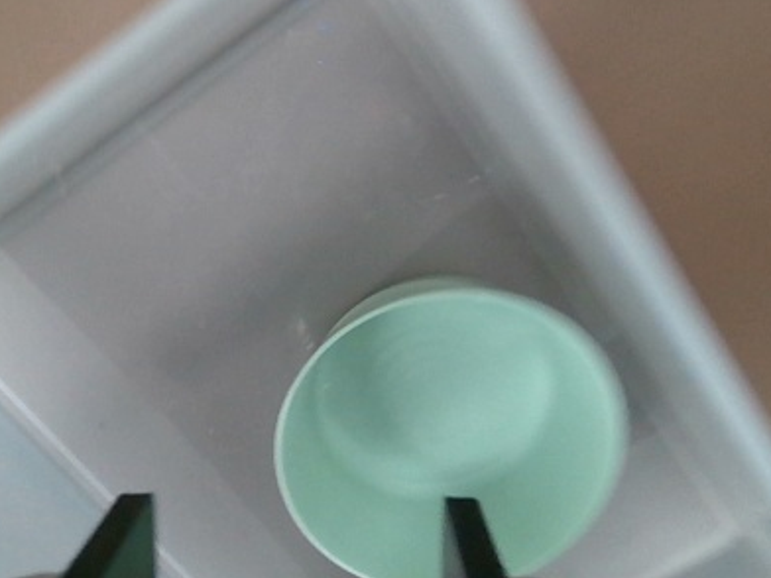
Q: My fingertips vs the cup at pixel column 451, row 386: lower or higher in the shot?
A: Lower
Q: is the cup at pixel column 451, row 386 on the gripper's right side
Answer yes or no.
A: Yes
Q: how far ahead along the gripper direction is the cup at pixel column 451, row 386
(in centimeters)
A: About 14.8 centimetres
